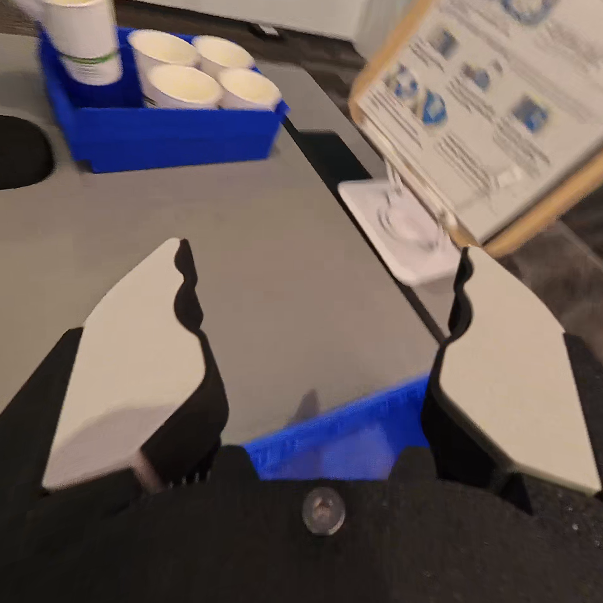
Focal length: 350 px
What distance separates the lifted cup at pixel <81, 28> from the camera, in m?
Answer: 0.397 m
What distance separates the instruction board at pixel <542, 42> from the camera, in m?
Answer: 0.339 m
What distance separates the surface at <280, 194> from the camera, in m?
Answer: 0.562 m
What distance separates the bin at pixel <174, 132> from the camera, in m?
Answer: 0.468 m
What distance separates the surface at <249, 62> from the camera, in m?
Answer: 0.548 m
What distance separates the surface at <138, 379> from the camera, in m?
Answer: 0.075 m
